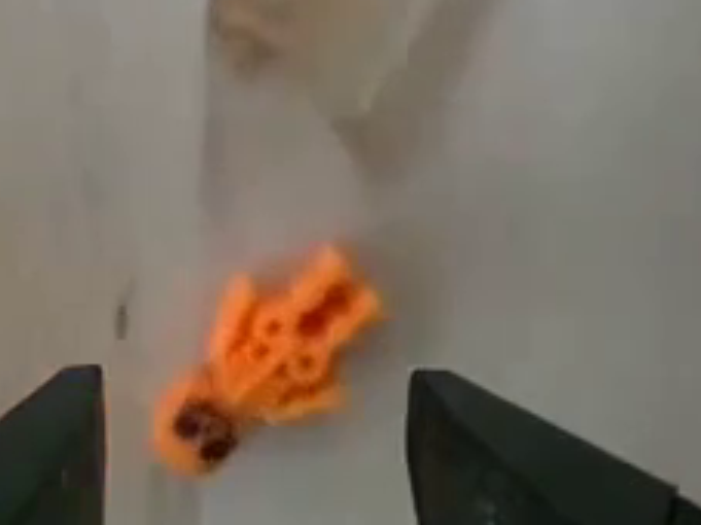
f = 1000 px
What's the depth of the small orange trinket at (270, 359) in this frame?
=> 12.8 centimetres
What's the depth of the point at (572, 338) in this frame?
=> 14.6 centimetres
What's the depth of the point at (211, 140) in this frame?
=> 13.3 centimetres
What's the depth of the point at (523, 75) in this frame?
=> 13.8 centimetres
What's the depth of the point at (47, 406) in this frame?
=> 9.1 centimetres
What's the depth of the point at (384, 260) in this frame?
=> 14.0 centimetres
